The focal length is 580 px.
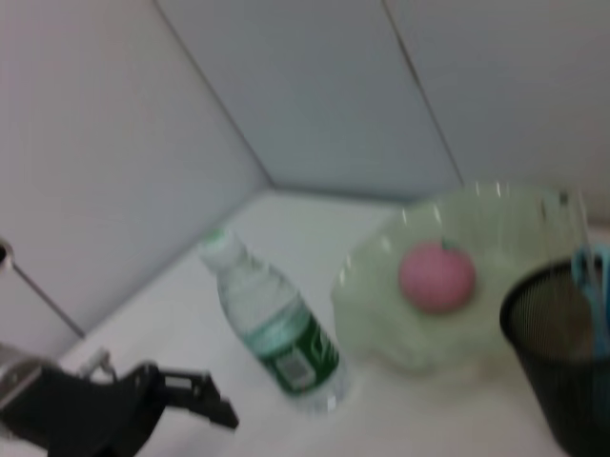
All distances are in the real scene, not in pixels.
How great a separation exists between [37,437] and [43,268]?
465 mm

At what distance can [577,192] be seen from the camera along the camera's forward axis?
50.5 cm

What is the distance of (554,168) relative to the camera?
19.92 inches

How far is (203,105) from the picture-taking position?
0.88m

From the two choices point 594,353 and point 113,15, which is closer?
point 594,353

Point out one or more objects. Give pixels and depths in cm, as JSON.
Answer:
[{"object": "bottle", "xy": [277, 328], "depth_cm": 43.6}]

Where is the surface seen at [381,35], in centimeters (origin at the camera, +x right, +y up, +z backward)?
(6.6, 18.3, -54.4)

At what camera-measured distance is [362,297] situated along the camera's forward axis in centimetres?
52.6

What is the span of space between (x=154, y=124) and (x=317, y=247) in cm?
32.2

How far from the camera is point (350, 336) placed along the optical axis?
18.31 inches

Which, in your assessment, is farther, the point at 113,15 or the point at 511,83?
the point at 113,15

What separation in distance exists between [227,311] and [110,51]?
20.22 inches

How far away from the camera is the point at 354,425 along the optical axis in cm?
45.5

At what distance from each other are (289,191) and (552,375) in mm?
621

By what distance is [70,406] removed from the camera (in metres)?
0.38

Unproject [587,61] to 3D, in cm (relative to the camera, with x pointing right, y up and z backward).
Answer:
(19.7, 12.1, -41.7)

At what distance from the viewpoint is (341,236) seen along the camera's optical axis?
0.70m

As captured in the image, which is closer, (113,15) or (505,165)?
(505,165)
